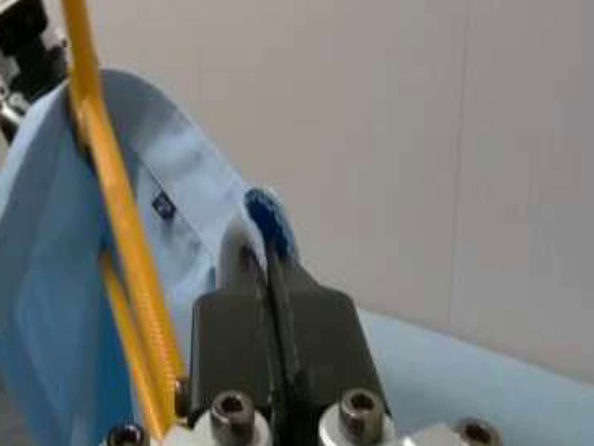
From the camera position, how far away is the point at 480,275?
24.74 inches

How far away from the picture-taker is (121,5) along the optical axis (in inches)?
47.13

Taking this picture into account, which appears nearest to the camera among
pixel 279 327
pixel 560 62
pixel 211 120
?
pixel 279 327

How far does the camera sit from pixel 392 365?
69.6cm

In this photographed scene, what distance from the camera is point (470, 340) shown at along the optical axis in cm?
64.4

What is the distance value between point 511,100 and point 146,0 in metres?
0.788

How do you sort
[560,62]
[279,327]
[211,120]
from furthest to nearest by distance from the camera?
[211,120] > [560,62] > [279,327]

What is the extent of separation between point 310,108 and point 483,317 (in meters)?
0.323

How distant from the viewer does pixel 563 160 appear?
564 millimetres

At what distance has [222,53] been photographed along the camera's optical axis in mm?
934

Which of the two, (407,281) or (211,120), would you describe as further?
(211,120)

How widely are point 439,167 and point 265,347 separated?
57.5cm

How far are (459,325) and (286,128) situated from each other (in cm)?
33.6

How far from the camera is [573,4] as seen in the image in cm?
55.3

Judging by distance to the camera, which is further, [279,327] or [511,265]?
[511,265]

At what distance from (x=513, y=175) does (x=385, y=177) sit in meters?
0.157

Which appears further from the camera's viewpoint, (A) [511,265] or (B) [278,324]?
(A) [511,265]

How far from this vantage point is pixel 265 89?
33.89 inches

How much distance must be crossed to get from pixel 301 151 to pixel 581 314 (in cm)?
39.7

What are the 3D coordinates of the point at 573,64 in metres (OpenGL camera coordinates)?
(0.255, 0.109, -0.555)

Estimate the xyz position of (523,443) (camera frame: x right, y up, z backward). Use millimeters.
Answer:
(230, -171, -575)

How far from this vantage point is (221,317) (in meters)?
0.115

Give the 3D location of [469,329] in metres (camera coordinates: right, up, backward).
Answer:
(0.194, -0.093, -0.642)
